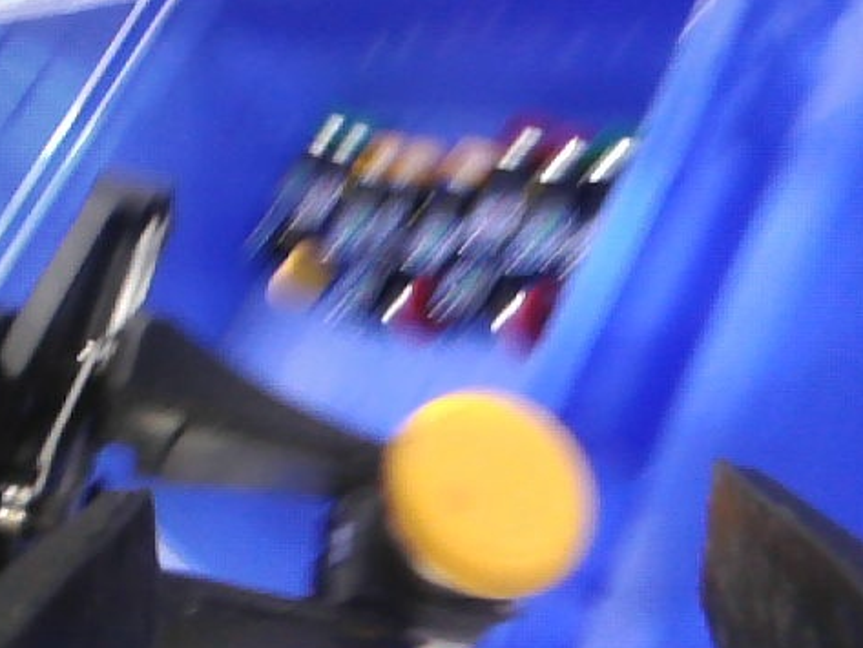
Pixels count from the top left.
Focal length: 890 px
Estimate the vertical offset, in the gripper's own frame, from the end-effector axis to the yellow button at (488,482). Down: 2.2 centimeters
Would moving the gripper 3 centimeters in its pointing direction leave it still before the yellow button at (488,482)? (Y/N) Y
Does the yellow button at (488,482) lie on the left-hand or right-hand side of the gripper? Right
